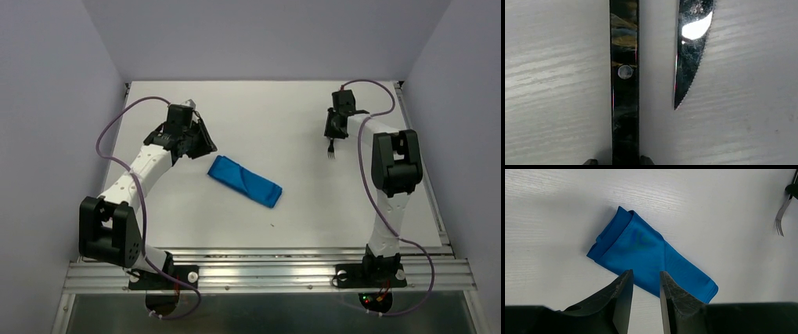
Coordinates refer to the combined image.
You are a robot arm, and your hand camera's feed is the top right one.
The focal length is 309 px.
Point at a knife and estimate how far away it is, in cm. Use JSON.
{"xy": [696, 13], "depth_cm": 13.2}
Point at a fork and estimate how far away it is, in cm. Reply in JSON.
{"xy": [624, 76], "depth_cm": 13.4}
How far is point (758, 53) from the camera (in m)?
0.14
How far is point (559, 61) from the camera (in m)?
0.14
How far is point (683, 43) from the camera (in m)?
0.14
